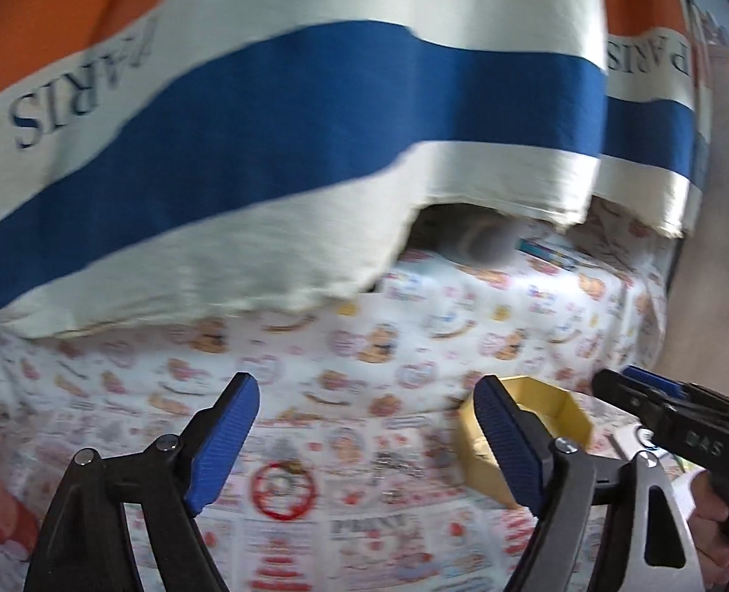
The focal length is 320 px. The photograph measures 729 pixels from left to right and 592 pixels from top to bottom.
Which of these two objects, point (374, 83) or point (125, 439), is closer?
point (374, 83)

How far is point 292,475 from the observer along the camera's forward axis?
0.218 meters

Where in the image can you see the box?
(543,413)

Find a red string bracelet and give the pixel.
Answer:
(282, 491)

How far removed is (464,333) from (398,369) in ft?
0.209

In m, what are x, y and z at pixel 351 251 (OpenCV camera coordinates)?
(-0.005, -0.018, 0.128)

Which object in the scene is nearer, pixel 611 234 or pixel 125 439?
pixel 125 439

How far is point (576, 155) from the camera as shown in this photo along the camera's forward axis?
147 millimetres

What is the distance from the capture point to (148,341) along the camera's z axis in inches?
8.36

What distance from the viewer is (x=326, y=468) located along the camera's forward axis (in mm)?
229

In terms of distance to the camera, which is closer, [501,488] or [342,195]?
[342,195]

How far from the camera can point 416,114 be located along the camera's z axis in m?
0.149

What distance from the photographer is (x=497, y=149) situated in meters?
0.174

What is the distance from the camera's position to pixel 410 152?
0.150 metres

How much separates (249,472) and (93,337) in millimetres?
175

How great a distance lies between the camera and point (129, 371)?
222 millimetres

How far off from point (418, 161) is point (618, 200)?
0.238m

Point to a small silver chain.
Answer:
[394,465]

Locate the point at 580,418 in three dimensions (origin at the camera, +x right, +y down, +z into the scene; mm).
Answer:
(195, 111, 226)

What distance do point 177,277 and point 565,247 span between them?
401 mm
